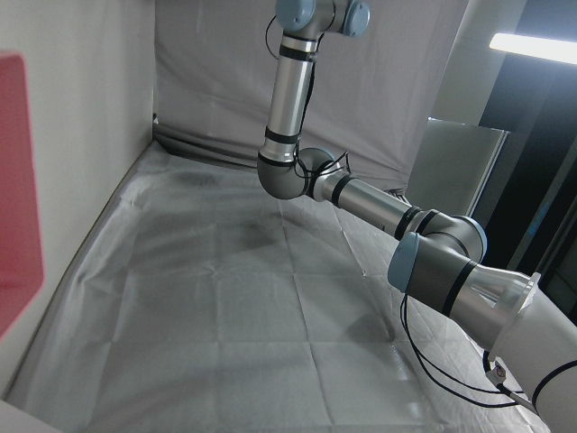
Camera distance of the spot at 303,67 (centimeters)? Approximately 87.6 cm.
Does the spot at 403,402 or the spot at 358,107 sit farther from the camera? It would be the spot at 358,107.
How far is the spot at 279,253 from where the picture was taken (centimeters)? It's 104.8 cm away.
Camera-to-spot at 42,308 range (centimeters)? I'd estimate 70.6 cm.
